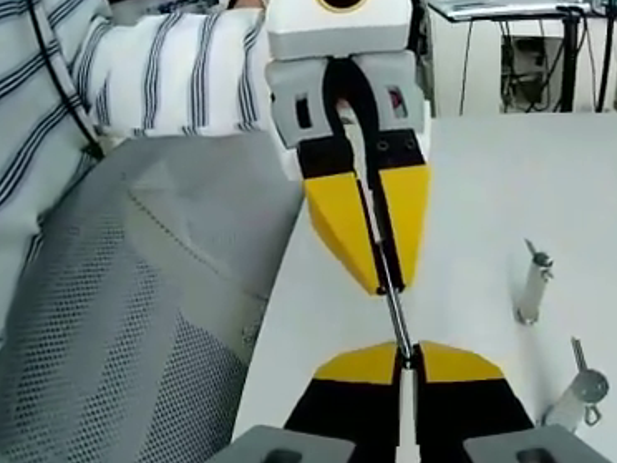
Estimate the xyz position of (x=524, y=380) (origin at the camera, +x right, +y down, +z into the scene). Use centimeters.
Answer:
(13.2, 10.3, 18.2)

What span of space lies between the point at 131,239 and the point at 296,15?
222mm

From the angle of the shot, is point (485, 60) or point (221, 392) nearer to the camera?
point (221, 392)

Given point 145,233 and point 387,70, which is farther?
point 145,233

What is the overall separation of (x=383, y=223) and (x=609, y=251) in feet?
0.823

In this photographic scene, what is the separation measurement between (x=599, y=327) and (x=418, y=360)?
0.194 metres

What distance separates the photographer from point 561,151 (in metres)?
0.353

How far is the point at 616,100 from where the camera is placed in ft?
4.793

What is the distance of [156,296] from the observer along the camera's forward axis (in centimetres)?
27.2

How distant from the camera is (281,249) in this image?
1.250ft

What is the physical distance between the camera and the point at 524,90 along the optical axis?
2.001 meters

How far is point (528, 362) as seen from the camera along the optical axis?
0.625ft

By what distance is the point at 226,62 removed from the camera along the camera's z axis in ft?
0.784

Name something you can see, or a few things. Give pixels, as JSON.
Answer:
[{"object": "grey mesh office chair", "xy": [121, 332]}]

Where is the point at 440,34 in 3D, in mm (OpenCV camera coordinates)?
(665, -1053, 1561)

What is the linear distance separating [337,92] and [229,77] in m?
0.104

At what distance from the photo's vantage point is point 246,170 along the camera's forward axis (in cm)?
37.4

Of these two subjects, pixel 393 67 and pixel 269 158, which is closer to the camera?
pixel 393 67
